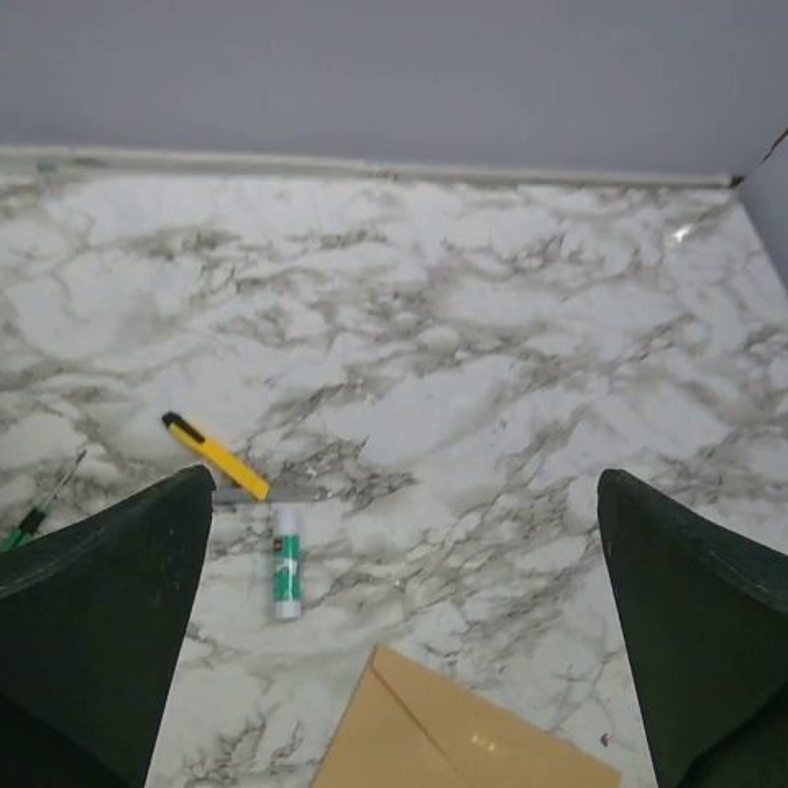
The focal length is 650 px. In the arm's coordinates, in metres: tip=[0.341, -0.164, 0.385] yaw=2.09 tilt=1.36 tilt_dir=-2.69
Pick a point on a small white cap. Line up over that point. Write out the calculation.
Small white cap: at (288, 611)
Going straight down, the gripper lands at: (260, 651)
Offset right in the image ≈ 0.015 m
Offset up in the image ≈ 0.026 m
Image right, in the arm's axes = (cos(yaw), sin(yaw)) = (cos(2.09), sin(2.09)) = (-0.496, 0.868)
Image up, in the arm's axes = (-sin(yaw), cos(yaw)) = (-0.868, -0.496)
Move = offset right × image right + offset up × image up = 0.015 × (-0.496, 0.868) + 0.026 × (-0.868, -0.496) = (-0.030, 0.000) m
New position = tip + move = (0.341, -0.164) + (-0.030, 0.000) = (0.311, -0.164) m
Distance to move = √((-0.030)² + 0.000²) = 0.030 m
Lined up before the move (within 0.02 m)? 0.030 ≥ 0.02, so no
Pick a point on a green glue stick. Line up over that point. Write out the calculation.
Green glue stick: at (288, 521)
Going straight down, the gripper lands at: (260, 651)
Offset right in the image ≈ 0.008 m
Offset up in the image ≈ 0.092 m
Image right, in the arm's axes = (cos(yaw), sin(yaw)) = (cos(2.09), sin(2.09)) = (-0.496, 0.868)
Image up, in the arm's axes = (-sin(yaw), cos(yaw)) = (-0.868, -0.496)
Move = offset right × image right + offset up × image up = 0.008 × (-0.496, 0.868) + 0.092 × (-0.868, -0.496) = (-0.084, -0.039) m
New position = tip + move = (0.341, -0.164) + (-0.084, -0.039) = (0.257, -0.203) m
Distance to move = √((-0.084)² + (-0.039)²) = 0.093 m
Lined up before the move (within 0.02 m)? 0.093 ≥ 0.02, so no
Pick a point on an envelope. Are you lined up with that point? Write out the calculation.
Envelope: at (416, 729)
Going straight down, the gripper lands at: (260, 651)
Offset right in the image ≈ 0.118 m
Offset up in the image ≈ -0.050 m
Image right, in the arm's axes = (cos(yaw), sin(yaw)) = (cos(2.09), sin(2.09)) = (-0.496, 0.868)
Image up, in the arm's axes = (-sin(yaw), cos(yaw)) = (-0.868, -0.496)
Move = offset right × image right + offset up × image up = 0.118 × (-0.496, 0.868) + (-0.050) × (-0.868, -0.496) = (-0.015, 0.127) m
New position = tip + move = (0.341, -0.164) + (-0.015, 0.127) = (0.326, -0.037) m
Distance to move = √((-0.015)² + 0.127²) = 0.128 m
Lined up (within 0.02 m)? 0.128 ≥ 0.02, so no
